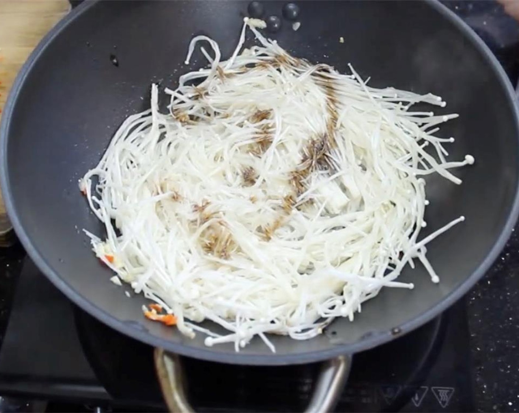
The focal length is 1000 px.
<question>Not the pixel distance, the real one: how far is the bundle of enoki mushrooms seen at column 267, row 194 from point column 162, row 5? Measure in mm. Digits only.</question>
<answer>148</answer>
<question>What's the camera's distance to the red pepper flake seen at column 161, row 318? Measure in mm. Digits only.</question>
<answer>562</answer>
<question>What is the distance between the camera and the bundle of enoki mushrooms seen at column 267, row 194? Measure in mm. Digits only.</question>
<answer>631</answer>
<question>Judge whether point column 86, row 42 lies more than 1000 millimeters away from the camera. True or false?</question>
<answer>False</answer>
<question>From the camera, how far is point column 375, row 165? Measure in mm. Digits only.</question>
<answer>639</answer>
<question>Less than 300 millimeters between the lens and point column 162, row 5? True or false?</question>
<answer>False</answer>
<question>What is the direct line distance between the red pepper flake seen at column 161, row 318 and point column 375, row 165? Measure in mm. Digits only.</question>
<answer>174</answer>
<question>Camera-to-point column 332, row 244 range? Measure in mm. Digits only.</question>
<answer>607</answer>
